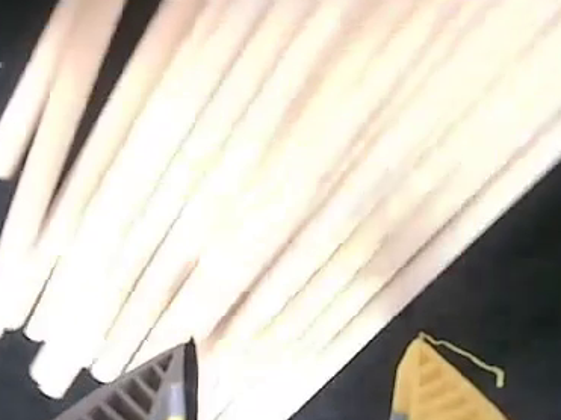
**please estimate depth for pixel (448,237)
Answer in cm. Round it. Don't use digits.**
thirteen centimetres

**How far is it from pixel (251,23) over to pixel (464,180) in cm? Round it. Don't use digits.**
four centimetres

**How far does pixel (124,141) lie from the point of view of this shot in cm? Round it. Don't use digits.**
twelve centimetres

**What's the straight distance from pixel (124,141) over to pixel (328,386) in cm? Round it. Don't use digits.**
six centimetres

